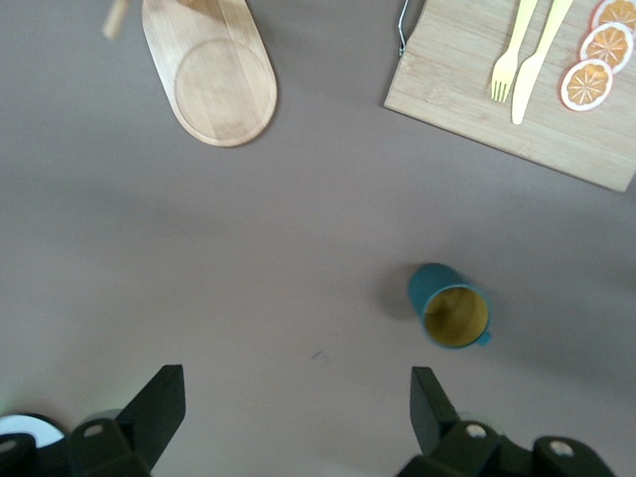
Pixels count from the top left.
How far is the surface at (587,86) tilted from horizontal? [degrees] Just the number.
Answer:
4
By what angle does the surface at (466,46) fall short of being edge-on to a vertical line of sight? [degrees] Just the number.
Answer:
90
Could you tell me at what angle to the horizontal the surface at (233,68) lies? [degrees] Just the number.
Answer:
0
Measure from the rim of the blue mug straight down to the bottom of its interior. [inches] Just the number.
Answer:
3.4
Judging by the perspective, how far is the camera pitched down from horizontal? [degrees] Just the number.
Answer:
77
